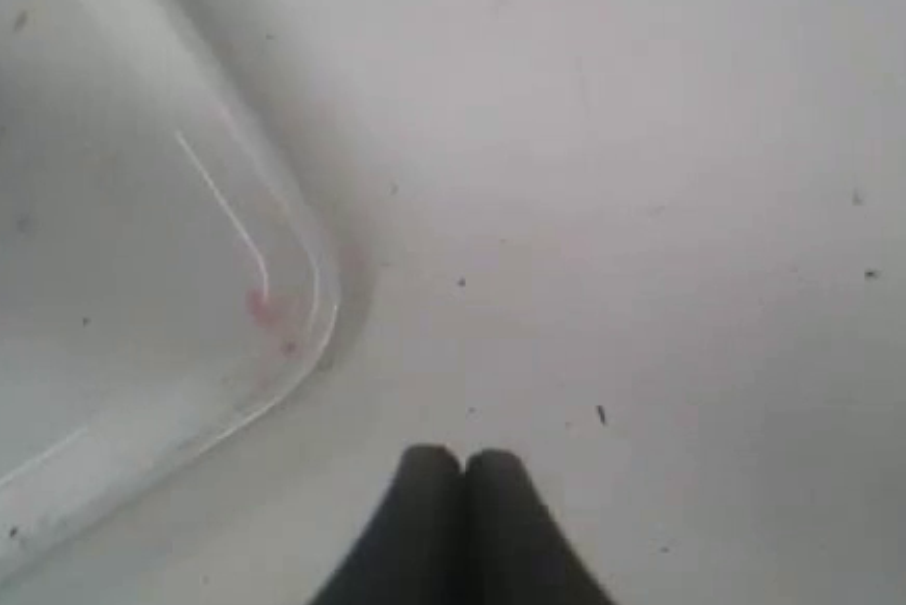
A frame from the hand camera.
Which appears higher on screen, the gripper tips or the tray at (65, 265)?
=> The tray at (65, 265).
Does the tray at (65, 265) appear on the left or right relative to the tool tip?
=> Left.
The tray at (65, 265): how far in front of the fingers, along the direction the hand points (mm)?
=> 124 mm.
